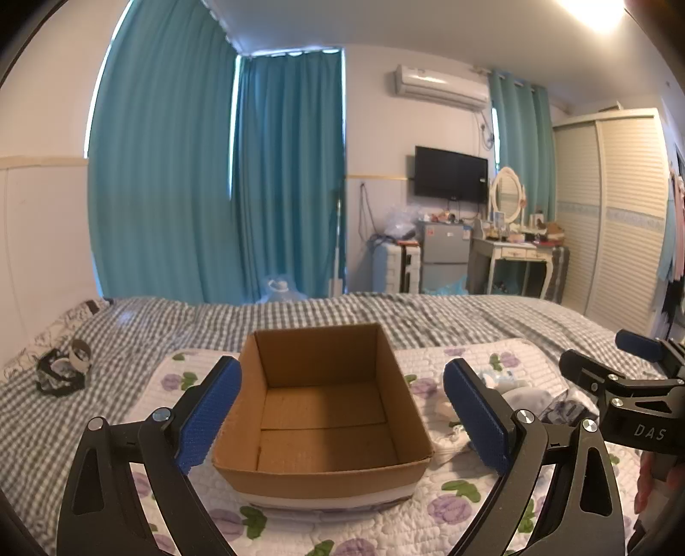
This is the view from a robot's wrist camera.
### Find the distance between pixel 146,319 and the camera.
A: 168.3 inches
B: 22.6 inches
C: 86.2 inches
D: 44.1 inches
B

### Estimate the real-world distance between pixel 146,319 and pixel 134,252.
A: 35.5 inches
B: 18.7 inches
B

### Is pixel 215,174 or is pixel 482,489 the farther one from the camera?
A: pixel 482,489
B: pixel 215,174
B

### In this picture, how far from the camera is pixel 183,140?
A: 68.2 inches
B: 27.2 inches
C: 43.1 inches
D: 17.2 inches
C

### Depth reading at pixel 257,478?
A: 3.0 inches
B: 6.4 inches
B

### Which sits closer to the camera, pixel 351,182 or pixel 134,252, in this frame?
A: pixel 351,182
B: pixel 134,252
B

